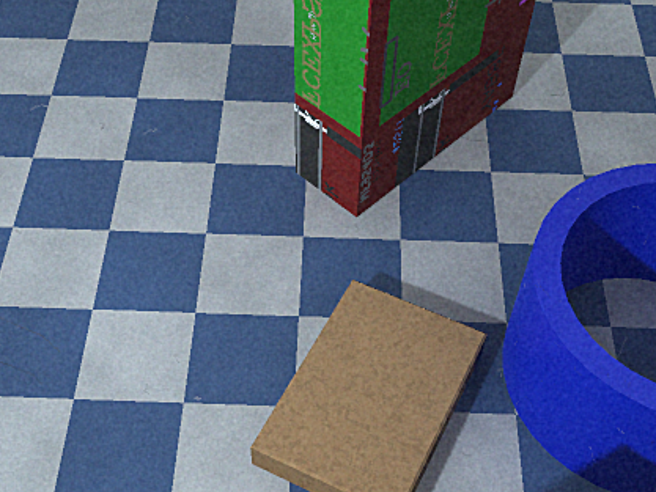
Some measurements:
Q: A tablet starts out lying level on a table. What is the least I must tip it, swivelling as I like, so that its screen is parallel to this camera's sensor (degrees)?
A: 39
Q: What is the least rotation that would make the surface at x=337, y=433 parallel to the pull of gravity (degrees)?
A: 90
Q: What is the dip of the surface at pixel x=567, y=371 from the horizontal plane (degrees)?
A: 90
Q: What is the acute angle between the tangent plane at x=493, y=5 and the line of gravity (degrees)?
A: 0
